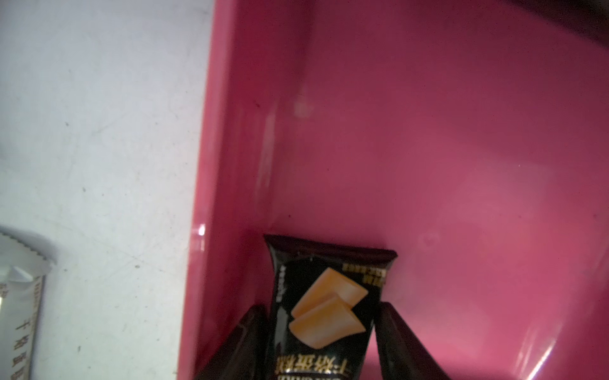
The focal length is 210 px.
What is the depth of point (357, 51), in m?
0.084
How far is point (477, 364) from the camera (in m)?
0.115
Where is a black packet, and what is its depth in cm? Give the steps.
Location: (328, 277)
Endpoints: (271, 307), (377, 307)
Apparent size = 377 - 271 = 106 px
Actual size ≈ 3.8 cm
Distance from the camera = focal length * actual size / apparent size = 210 * 3.8 / 106 = 7.5 cm
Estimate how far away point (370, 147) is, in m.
0.089
